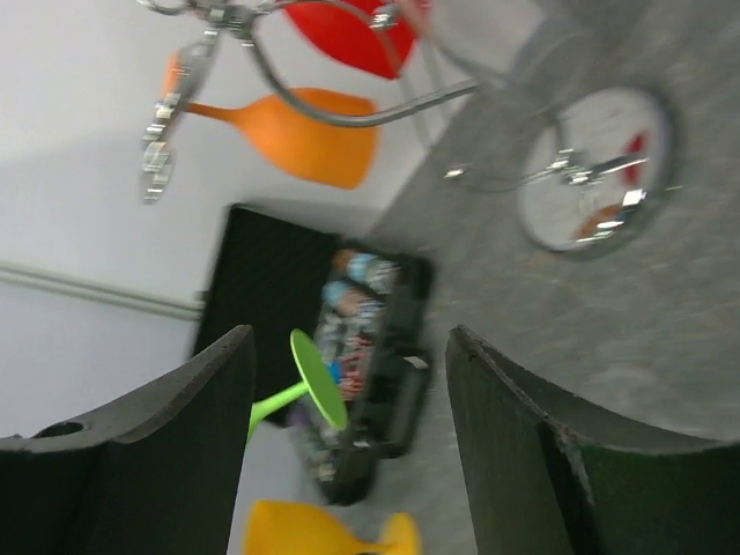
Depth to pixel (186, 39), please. approximately 619 mm
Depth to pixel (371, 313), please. approximately 624 mm
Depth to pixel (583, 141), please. approximately 417 mm
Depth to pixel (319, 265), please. approximately 806 mm
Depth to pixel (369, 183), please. approximately 813 mm
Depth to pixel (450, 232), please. approximately 615 mm
